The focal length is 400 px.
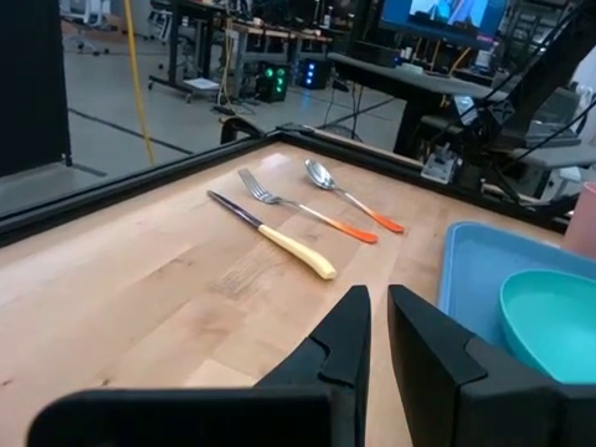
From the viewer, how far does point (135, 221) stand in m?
0.46

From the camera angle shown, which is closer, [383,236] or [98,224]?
[98,224]

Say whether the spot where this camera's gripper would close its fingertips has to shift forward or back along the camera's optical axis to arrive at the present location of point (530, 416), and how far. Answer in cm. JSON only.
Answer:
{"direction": "back", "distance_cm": 6.9}

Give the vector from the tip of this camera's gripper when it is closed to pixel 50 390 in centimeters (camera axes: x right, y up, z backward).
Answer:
(-17.3, -8.3, -15.4)

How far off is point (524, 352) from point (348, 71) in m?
1.35

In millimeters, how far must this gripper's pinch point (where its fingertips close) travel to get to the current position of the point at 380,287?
331

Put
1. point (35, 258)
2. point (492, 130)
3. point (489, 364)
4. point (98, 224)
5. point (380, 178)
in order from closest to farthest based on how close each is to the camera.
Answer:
point (489, 364) → point (35, 258) → point (98, 224) → point (492, 130) → point (380, 178)

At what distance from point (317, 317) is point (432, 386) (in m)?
0.30

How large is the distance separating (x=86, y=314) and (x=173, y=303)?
63 millimetres

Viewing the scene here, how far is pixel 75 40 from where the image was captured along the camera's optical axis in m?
4.70

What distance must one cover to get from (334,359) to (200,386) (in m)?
0.24

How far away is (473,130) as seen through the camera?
682 millimetres

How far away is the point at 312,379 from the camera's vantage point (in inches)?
2.36

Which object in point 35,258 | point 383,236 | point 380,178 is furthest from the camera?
point 380,178

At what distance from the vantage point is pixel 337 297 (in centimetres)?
39.7

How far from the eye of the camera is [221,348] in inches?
12.42

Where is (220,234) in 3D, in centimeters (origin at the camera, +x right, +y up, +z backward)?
(-8.6, -1.2, -46.5)

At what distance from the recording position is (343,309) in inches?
3.48

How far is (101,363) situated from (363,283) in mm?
251

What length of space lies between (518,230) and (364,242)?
334 mm

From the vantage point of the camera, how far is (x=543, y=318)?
0.40 m

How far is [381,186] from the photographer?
0.71 meters

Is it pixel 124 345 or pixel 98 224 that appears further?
pixel 98 224

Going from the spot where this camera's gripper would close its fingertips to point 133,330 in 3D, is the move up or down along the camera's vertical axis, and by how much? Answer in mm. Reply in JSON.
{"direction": "down", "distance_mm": 62}

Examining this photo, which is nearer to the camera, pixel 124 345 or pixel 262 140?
pixel 124 345

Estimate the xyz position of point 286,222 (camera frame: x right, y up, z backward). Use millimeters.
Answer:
(-14, 1, -521)

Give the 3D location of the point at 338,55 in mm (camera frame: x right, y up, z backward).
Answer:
(152, 621, -1481)
